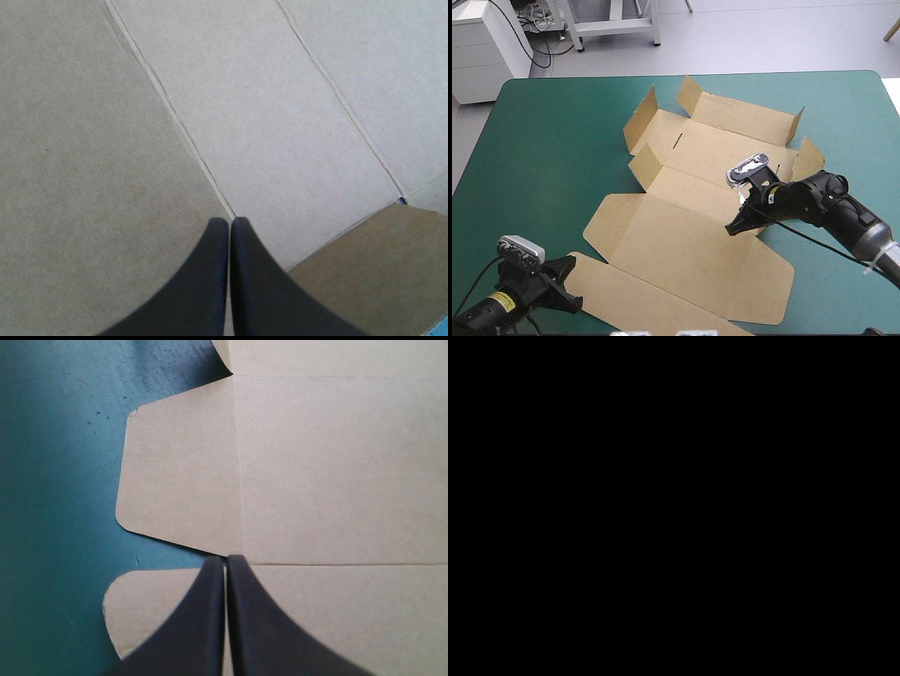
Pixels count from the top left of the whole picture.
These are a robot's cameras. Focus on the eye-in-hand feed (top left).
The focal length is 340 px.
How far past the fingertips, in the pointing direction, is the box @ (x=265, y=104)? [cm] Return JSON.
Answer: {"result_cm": 12.3}
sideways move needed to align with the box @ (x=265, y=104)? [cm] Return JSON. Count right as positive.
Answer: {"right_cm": 2.6}
